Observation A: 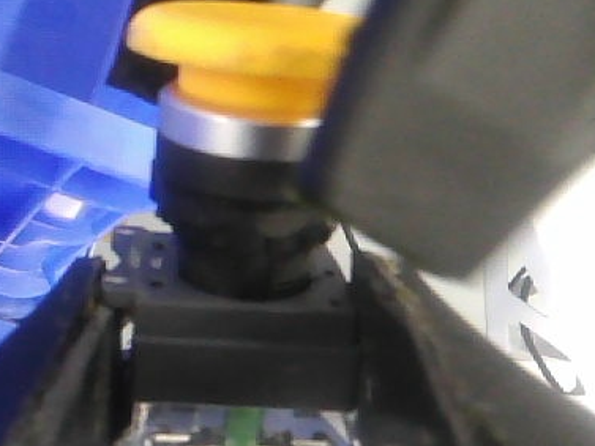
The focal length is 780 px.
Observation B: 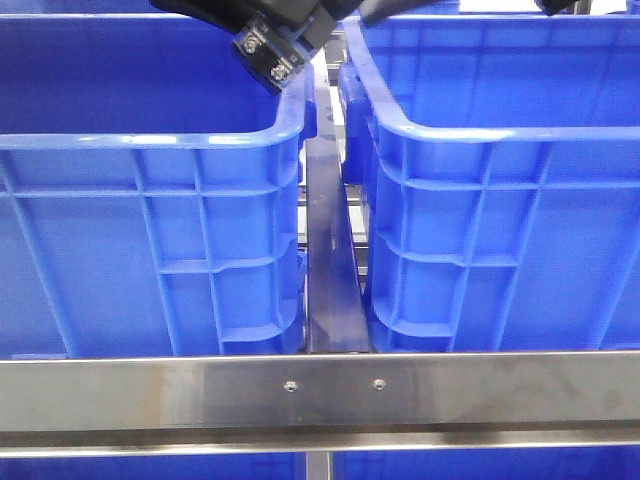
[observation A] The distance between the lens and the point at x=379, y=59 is 0.081 metres.
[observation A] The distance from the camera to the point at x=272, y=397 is 0.107 metres.
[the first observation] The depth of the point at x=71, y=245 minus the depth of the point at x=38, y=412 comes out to 0.175 metres.
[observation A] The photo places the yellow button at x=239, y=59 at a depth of 0.094 metres.
